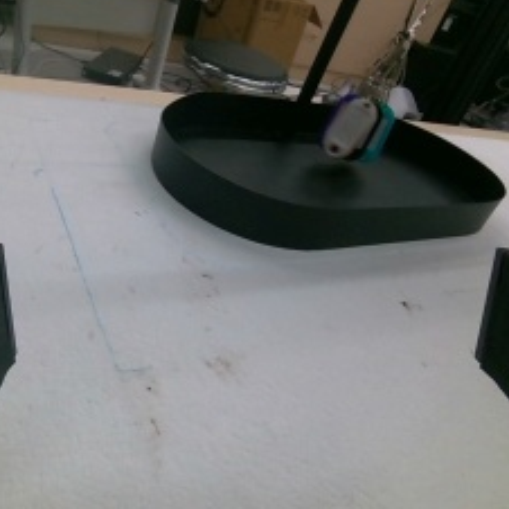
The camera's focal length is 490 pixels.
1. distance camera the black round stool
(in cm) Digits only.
131.6
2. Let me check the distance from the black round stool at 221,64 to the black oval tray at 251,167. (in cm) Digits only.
104.2
